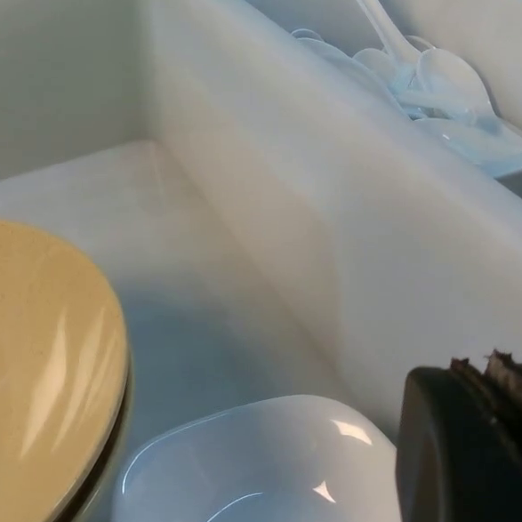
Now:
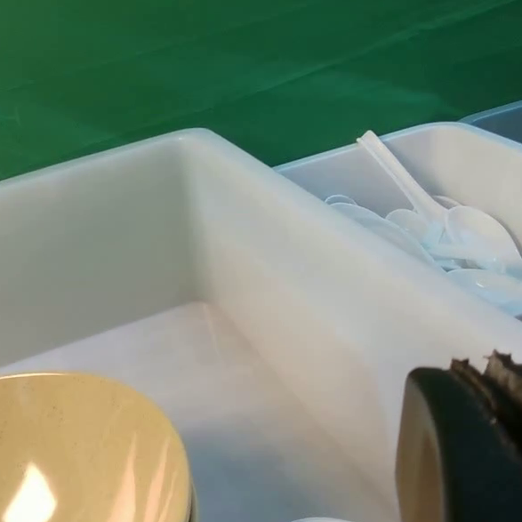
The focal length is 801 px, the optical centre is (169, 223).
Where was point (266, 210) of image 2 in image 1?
[228, 44]
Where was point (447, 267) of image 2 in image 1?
[414, 115]
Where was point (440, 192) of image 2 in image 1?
[414, 32]
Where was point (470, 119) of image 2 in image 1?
out of view
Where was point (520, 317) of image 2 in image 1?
[498, 178]
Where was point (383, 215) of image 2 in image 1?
[351, 54]
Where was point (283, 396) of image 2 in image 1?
[230, 247]
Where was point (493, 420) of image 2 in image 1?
on the gripper
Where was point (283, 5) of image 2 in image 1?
out of view
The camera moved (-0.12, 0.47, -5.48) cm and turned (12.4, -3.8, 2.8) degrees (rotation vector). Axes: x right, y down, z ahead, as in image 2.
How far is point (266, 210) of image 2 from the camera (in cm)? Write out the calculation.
In image 1: (228, 44)
Lens distortion: small
With the camera's turn undone = (228, 44) rotated by (-12.4, 3.8, -2.8) degrees = (275, 216)
Disparity in x = 275 - 266 = 9 px, too small to triangulate
Depth by eye: about 51.7 cm
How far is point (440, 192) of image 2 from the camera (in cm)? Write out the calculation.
In image 1: (414, 32)
Lens distortion: small
With the camera's turn undone = (414, 32) rotated by (-12.4, 3.8, -2.8) degrees = (460, 194)
Disparity in x = 460 - 440 = 20 px
Pixels from centre = 460 - 169 = 291 px
Depth = (focal length * move right - pixels from centre * move ahead) / disparity = (801 * (-0.12) - 291 * (-5.48)) / 20 = (-96.12 - (-1594.68)) / 20 = 1498.56 / 20 = 74.9 cm
